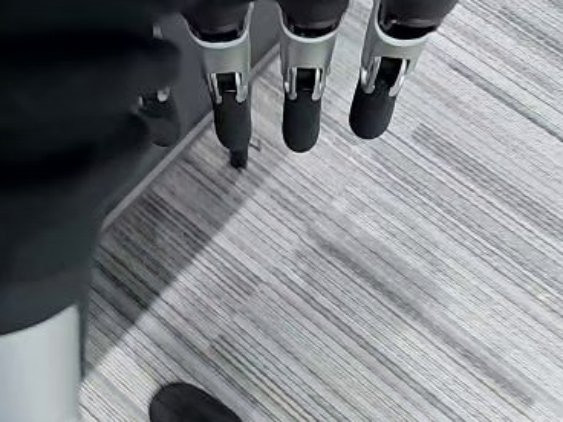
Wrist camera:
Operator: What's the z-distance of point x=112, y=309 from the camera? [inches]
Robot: Estimated at 23.1 inches.
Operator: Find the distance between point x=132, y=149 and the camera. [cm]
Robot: Point x=132, y=149 sits about 6.7 centimetres away.
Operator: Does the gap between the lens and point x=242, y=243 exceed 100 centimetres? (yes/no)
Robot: No
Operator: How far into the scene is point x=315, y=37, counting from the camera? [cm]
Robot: Point x=315, y=37 sits about 15.6 centimetres away.
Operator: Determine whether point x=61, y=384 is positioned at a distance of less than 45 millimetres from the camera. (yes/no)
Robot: No
